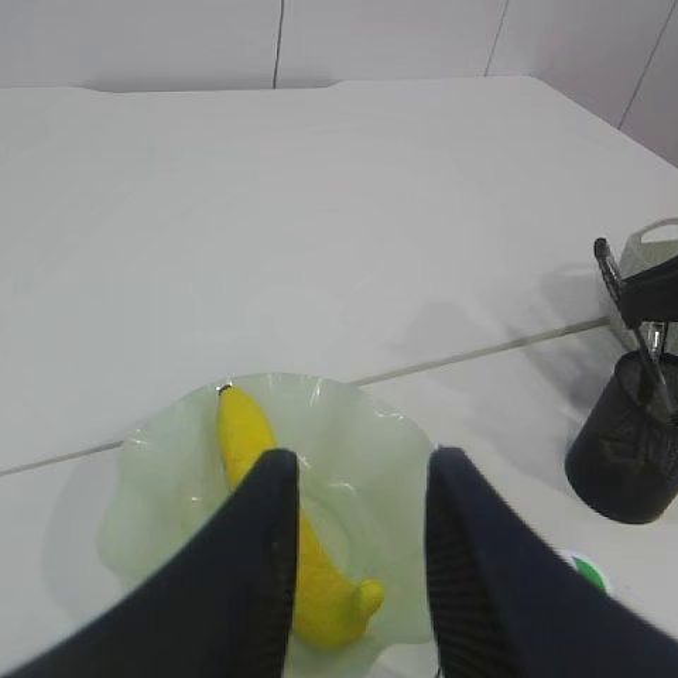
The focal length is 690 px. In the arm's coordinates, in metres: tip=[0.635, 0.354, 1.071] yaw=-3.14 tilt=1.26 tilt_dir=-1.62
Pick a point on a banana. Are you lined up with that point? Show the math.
Banana: at (332, 608)
Spot straight below the gripper: below the image
Error right in the image ≈ 0.030 m
Error up in the image ≈ 0.115 m
Image right, in the arm's axes = (cos(yaw), sin(yaw)) = (cos(-3.14), sin(-3.14)) = (-1.000, -0.002)
Image up, in the arm's axes = (-sin(yaw), cos(yaw)) = (0.002, -1.000)
Move = error right · image right + error up · image up = 0.030 · (-1.000, -0.002) + 0.115 · (0.002, -1.000) = (-0.030, -0.115) m
New position = tip + move = (0.635, 0.354) + (-0.030, -0.115) = (0.605, 0.239) m
Distance to move = √((-0.030)² + (-0.115)²) = 0.119 m
Lined up (within 0.02 m)? 0.119 ≥ 0.02, so no
